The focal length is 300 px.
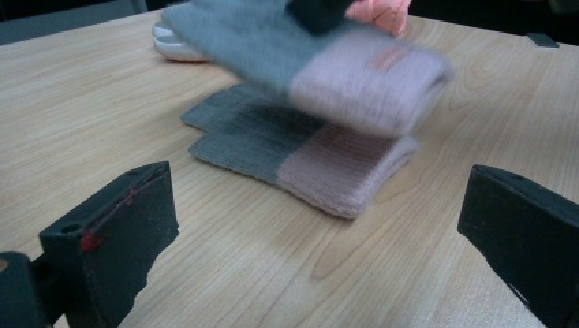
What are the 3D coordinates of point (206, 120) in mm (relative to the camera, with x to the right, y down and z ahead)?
(-61, -32, 218)

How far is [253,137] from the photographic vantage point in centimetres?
19.8

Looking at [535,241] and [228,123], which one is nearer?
[535,241]

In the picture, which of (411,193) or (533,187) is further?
(411,193)

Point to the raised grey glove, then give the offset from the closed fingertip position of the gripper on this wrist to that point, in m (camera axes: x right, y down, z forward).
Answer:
(321,64), offset (0.006, -0.055, 0.028)

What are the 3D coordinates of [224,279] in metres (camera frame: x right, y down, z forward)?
(-0.029, 0.052, 0.133)

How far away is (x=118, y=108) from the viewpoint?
24.6cm

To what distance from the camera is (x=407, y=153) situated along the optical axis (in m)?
0.189

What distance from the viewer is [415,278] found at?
133mm

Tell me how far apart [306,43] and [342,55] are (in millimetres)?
21

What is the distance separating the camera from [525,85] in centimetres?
27.5

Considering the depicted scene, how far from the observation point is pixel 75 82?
28.4cm

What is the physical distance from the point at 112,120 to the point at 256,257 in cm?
17.3

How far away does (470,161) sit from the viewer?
7.59 inches

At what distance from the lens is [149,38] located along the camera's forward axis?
377 millimetres

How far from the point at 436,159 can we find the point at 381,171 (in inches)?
2.07

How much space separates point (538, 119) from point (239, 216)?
0.794 ft

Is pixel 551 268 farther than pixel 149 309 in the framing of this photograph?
No
